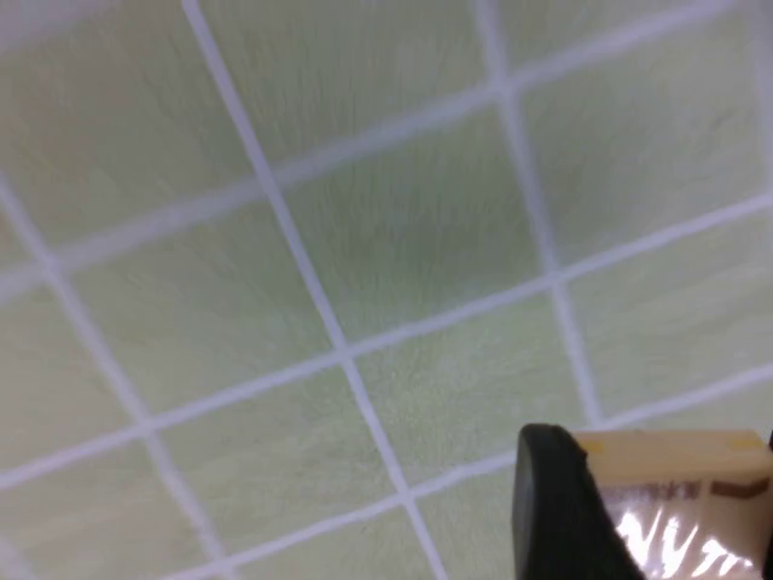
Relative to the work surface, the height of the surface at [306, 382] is 0 mm.
